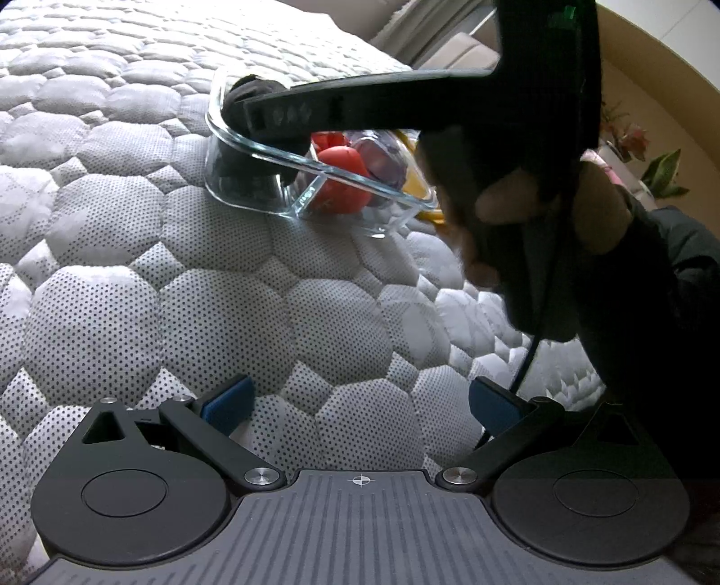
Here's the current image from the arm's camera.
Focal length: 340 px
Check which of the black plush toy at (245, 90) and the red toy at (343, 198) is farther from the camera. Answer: The red toy.
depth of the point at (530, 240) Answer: 132 millimetres.
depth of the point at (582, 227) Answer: 122 millimetres.
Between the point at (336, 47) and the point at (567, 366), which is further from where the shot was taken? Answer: The point at (336, 47).
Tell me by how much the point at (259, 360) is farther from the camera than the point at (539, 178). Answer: 58 millimetres.
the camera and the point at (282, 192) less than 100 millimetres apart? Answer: No.
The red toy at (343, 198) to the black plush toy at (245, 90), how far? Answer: 104 millimetres.
